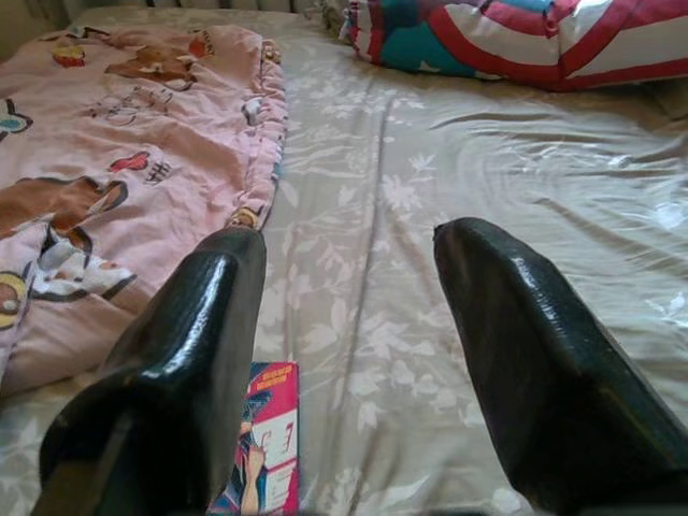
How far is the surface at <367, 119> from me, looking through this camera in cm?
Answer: 81.9
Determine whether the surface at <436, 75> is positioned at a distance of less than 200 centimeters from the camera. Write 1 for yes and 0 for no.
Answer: 1
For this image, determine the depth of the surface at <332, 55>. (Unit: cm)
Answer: 104.3
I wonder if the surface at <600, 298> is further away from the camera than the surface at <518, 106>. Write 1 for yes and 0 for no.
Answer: 0
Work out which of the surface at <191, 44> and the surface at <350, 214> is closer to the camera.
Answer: surface at <350, 214>
